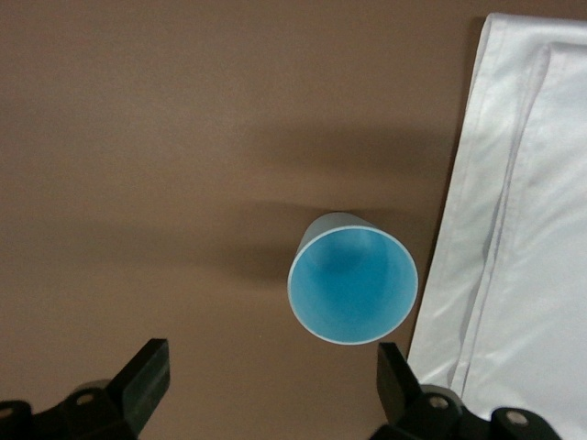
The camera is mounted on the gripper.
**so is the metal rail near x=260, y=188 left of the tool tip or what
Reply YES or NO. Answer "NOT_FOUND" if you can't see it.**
NOT_FOUND

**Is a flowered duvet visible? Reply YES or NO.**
NO.

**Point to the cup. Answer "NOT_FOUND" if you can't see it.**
x=353, y=289

